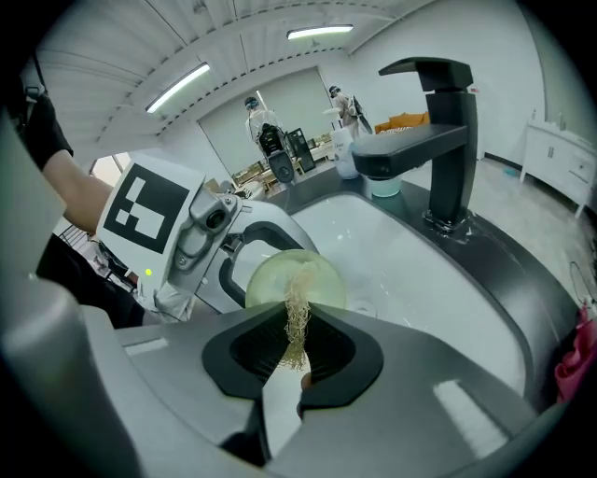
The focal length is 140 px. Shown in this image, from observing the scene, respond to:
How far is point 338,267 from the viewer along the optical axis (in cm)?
19.7

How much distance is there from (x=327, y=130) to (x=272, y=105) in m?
1.675

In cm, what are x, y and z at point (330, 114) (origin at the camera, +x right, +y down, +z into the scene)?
(7.1, -26.8, 25.7)

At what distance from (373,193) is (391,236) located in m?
0.111

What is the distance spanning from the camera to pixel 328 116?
262mm

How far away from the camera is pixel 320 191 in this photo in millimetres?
370

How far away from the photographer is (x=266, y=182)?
333.3 centimetres

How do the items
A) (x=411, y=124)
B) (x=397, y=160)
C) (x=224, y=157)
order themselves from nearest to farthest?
(x=397, y=160) → (x=411, y=124) → (x=224, y=157)

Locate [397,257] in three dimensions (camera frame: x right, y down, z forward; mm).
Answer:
(125, 29, 156)

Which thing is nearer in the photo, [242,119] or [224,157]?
[242,119]

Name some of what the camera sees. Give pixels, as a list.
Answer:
- thin tan loofah scrubber (296, 314)

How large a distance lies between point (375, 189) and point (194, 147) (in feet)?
15.153

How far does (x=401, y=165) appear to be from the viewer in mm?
71

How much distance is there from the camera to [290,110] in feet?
10.065

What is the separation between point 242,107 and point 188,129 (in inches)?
61.29

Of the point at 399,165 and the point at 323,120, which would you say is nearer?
the point at 399,165

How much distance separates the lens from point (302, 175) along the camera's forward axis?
3.238 metres

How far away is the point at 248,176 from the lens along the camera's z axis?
3652mm
